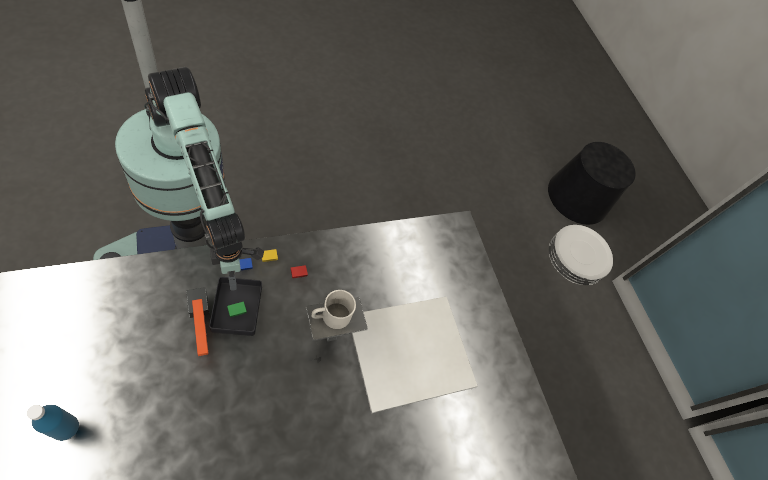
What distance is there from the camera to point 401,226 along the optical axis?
195.8cm

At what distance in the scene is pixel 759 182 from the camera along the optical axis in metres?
2.184

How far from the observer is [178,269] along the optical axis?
1697mm

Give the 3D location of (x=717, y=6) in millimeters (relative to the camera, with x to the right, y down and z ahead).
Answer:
(2221, -1555, 3371)

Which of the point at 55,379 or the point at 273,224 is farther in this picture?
the point at 273,224

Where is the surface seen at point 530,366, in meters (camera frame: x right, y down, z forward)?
(0.513, 0.443, 1.773)

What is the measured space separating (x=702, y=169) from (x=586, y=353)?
1796 millimetres

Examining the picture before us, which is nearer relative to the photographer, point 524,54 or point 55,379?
point 55,379

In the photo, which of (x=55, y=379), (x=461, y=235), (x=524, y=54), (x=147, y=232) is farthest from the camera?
(x=524, y=54)

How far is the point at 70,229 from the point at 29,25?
1.599 m

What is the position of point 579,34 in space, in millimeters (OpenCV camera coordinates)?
(1699, -1786, 4399)

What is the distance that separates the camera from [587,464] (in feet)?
8.370

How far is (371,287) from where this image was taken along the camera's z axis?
1.804 m

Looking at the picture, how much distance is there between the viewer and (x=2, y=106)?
291.7 centimetres

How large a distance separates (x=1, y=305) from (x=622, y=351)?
9.577 feet

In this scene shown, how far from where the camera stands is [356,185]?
3.130 metres

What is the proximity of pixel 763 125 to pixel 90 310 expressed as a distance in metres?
3.803

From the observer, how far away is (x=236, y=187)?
116.31 inches

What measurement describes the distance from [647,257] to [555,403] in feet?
3.208

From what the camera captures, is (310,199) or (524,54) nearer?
(310,199)

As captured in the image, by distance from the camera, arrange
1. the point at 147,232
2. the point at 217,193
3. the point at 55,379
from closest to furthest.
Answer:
the point at 217,193
the point at 55,379
the point at 147,232

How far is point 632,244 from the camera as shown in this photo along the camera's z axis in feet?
10.926

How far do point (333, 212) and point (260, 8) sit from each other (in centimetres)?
184.2
